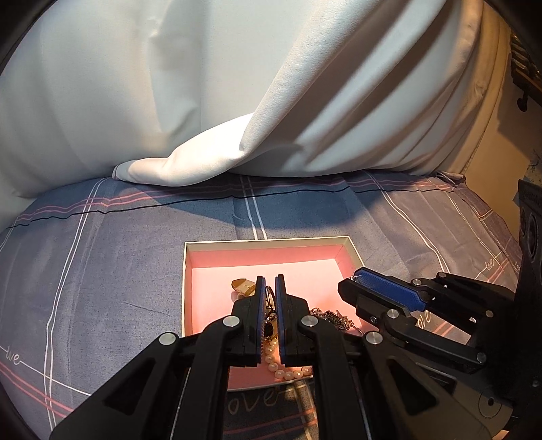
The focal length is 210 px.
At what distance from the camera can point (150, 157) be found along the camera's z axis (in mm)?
316

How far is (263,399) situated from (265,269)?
0.154 m

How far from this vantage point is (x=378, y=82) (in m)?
0.173

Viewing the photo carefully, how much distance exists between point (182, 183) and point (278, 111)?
0.159 metres

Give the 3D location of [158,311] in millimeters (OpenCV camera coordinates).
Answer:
(-121, 90, 187)

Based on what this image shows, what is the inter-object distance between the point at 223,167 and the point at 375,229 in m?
0.253

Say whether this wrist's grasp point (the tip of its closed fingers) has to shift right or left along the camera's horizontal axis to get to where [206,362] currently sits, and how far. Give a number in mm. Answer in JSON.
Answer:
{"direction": "left", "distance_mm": 20}

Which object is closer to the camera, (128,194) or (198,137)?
(198,137)

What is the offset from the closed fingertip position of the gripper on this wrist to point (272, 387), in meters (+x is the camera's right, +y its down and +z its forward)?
(0.002, 0.118, 0.027)

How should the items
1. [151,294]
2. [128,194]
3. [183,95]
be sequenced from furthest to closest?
[128,194], [183,95], [151,294]

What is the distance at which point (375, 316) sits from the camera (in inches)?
3.94

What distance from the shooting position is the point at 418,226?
1.144ft

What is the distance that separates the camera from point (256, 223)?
0.994 ft

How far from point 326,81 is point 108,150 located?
1.165 ft

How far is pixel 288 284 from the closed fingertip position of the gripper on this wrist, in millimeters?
120

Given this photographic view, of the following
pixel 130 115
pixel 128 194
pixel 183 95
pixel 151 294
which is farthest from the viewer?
pixel 128 194

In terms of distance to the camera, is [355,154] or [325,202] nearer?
[355,154]

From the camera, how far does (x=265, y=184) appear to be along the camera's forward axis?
0.363 m

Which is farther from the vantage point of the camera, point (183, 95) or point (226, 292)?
point (183, 95)

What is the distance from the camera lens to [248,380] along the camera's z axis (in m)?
0.160

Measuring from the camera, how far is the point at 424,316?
21.9 centimetres

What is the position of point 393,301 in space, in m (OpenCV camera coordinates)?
(0.073, 0.044, 0.103)

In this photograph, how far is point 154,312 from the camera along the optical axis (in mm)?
185

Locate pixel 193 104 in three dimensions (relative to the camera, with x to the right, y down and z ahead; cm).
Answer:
(-12.5, -20.0, 27.7)

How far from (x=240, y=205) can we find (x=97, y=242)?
238 millimetres

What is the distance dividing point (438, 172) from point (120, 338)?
0.948 m

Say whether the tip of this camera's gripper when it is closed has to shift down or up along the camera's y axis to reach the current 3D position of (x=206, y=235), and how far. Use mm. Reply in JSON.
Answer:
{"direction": "up", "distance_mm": 25}
